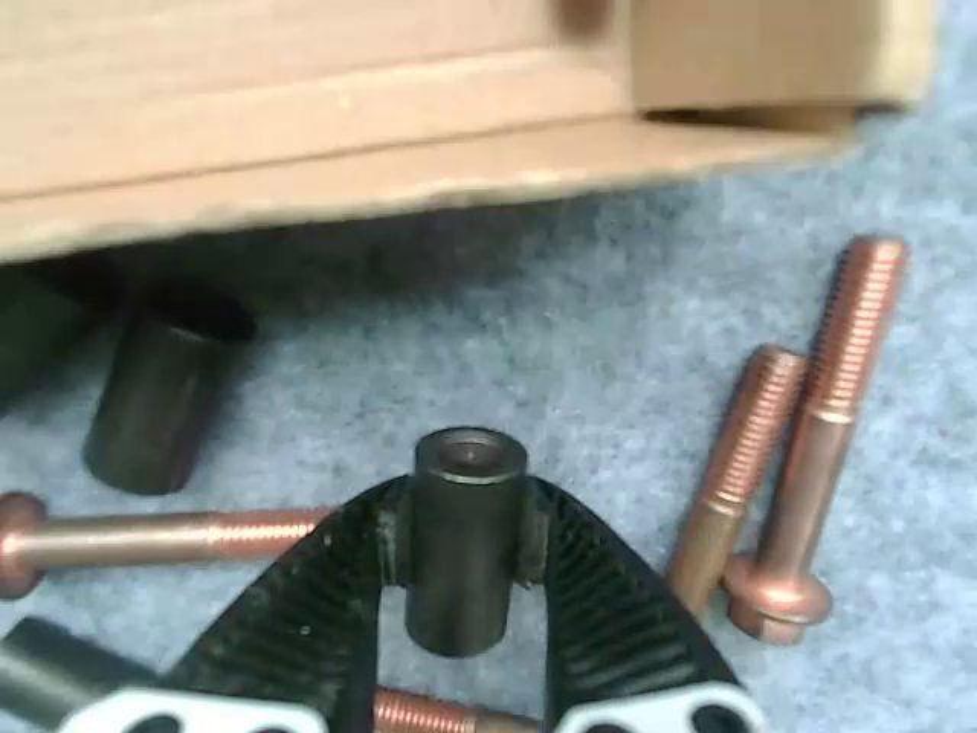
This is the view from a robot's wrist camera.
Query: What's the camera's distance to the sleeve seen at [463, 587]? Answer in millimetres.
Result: approximately 112 mm
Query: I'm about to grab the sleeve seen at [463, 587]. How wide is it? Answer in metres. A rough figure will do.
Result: approximately 0.02 m
